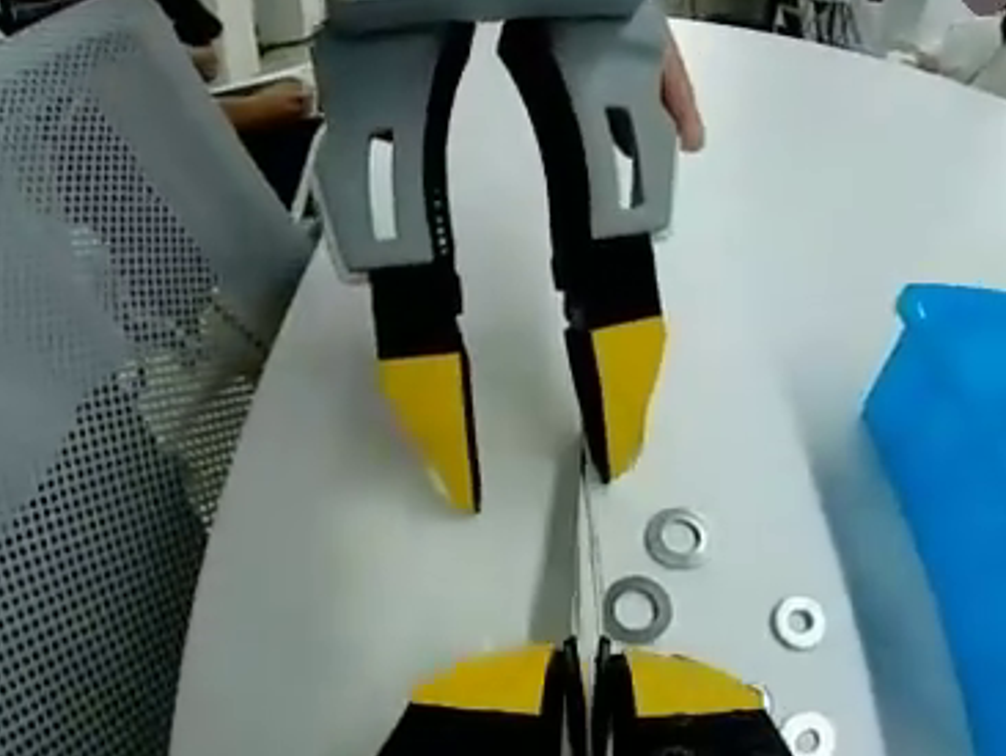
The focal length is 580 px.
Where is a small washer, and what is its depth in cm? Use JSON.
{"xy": [633, 584], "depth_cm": 15.0}
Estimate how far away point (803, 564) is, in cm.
15.8
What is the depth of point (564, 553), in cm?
15.6
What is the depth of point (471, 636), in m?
0.14
